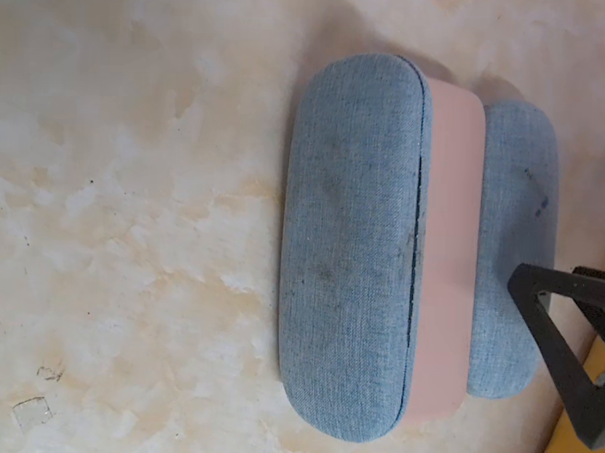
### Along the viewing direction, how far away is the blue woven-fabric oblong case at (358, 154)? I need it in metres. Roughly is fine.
0.19 metres

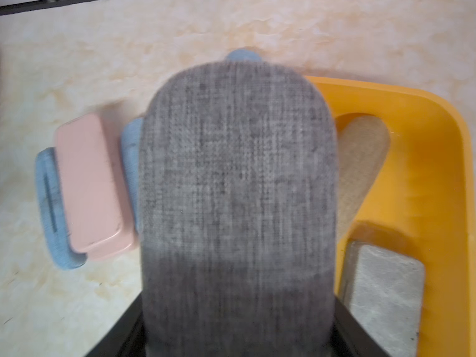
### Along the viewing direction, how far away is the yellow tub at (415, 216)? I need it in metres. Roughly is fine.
0.26 metres

